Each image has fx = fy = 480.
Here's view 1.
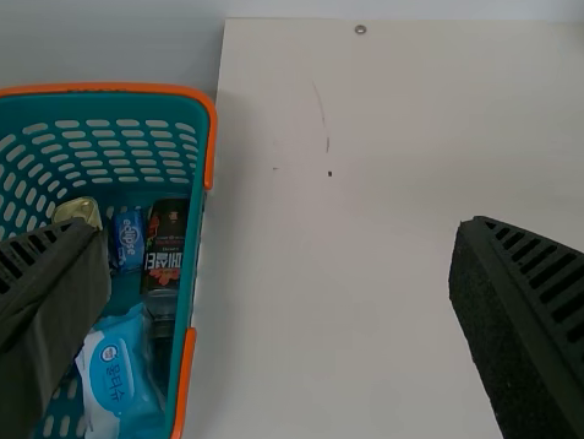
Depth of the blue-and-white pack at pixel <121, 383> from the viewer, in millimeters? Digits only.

500

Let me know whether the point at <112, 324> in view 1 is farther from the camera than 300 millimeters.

Yes.

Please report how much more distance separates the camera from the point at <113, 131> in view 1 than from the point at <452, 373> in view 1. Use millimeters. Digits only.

128

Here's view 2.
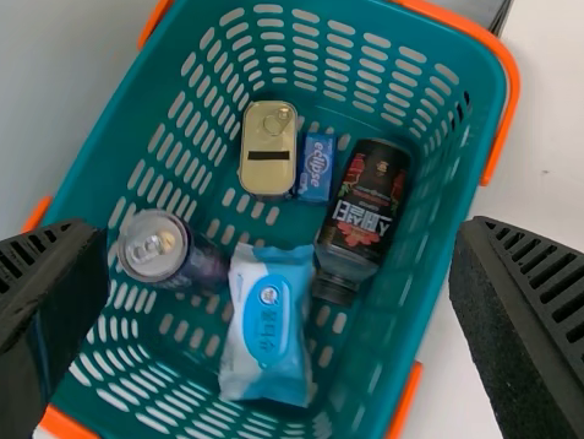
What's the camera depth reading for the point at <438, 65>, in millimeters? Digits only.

394

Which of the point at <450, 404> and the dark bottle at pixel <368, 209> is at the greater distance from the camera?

dark bottle at pixel <368, 209>

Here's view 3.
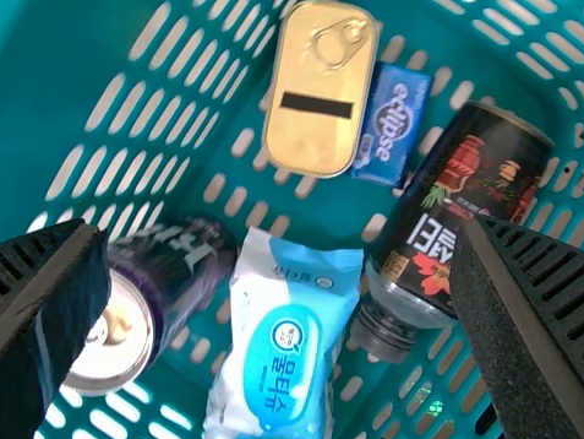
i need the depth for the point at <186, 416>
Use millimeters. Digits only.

343

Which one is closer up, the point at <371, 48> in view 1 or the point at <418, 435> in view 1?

point at <418, 435> in view 1

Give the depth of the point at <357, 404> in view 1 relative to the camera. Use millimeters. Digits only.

414

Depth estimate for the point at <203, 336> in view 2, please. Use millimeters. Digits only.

496

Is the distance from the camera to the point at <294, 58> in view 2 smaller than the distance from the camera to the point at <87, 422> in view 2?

No.

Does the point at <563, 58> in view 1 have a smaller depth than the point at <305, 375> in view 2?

No.

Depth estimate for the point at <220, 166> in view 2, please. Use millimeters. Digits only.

508

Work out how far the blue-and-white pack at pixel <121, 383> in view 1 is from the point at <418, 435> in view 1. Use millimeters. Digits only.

295

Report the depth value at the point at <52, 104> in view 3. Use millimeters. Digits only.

164

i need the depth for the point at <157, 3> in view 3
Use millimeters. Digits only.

178

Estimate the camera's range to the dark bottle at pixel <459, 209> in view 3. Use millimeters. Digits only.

263

